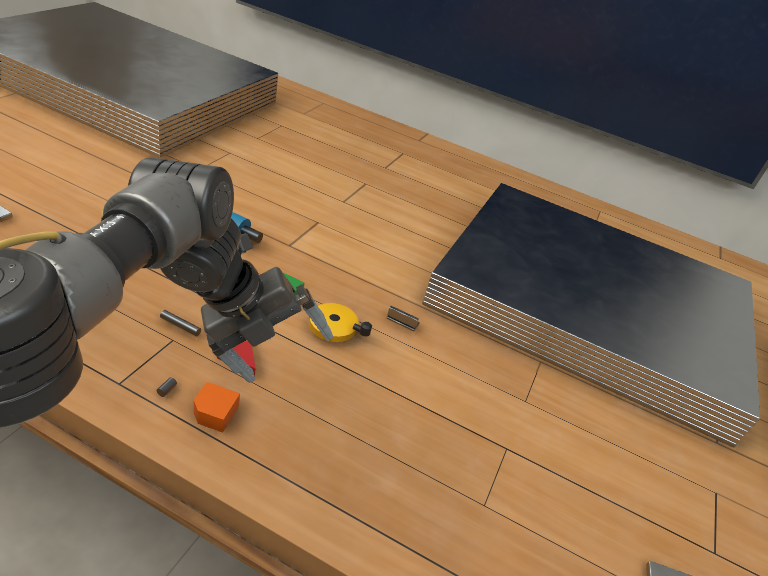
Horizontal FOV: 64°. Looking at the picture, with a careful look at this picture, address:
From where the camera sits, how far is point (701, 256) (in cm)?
162.2

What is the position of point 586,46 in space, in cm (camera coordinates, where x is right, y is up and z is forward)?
(72.7, 86.7, 218.9)

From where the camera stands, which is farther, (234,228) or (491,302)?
(491,302)

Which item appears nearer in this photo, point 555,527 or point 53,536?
point 555,527

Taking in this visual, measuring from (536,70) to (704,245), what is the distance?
39.05 inches

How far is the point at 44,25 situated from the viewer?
5.641 feet

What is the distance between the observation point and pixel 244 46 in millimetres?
2988

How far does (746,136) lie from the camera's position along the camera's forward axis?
211.4 centimetres

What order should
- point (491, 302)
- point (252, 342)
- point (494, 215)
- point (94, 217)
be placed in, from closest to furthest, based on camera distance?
1. point (252, 342)
2. point (491, 302)
3. point (94, 217)
4. point (494, 215)

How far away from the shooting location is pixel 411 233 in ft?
4.690

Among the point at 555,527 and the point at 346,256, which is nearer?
the point at 555,527

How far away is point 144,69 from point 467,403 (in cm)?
124.3

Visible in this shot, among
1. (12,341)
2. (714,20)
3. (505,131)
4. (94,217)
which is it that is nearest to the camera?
(12,341)

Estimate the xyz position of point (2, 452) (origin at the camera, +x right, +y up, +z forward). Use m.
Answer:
(-1.007, -0.434, 1.610)

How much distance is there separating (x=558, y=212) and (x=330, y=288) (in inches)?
24.32

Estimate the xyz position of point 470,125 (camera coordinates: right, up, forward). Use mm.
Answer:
(382, 717, 2692)

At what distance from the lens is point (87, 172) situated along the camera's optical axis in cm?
136.3

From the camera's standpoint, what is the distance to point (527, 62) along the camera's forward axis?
2303 mm

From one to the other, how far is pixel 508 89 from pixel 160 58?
1310 mm

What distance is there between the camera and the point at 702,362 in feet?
3.688

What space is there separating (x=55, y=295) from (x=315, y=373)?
63.7 centimetres

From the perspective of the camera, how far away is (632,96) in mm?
2206

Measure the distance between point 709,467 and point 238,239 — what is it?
87.7cm
